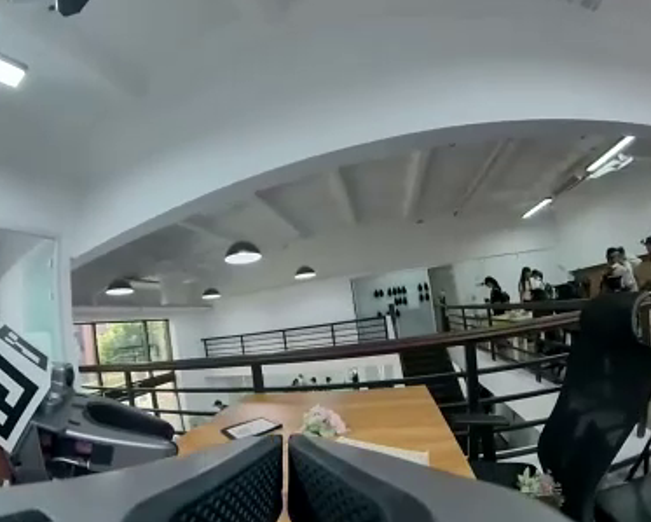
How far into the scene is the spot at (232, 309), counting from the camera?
7.75 meters

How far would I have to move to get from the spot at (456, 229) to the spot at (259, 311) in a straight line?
5.93 meters

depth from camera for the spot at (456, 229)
6.71 meters

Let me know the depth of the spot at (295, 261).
7.35 meters

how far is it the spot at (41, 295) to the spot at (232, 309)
6.14 meters

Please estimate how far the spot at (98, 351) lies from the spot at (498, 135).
7.71 meters

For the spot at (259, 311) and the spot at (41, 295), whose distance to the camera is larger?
The spot at (259, 311)

